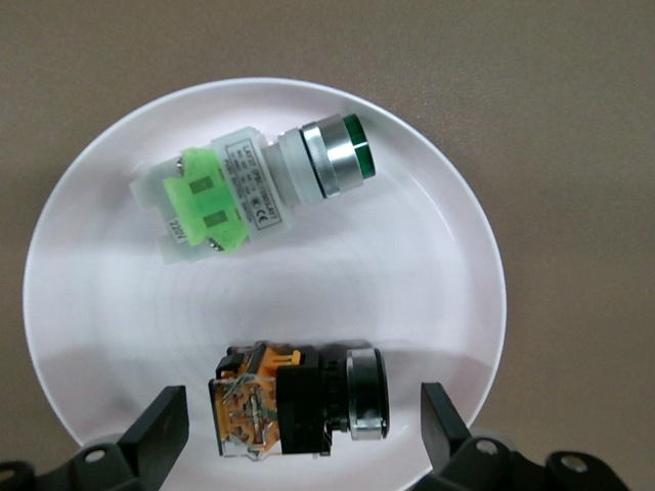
I need the white plate located at x=390, y=265 lined up with the gripper without moving the gripper. Should I move it left or right, as it appears in the image?
Left.
Compared to the component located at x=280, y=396, does the white plate located at x=390, y=265 lie to the left or the right in this wrist-camera image?
Right.
I need the gripper to get away from the white plate located at x=390, y=265. In the image, should it go down or up?
Down.
If the robot picked up the white plate located at x=390, y=265 and carried it over to the component, would it move up or down in the image?
Down.
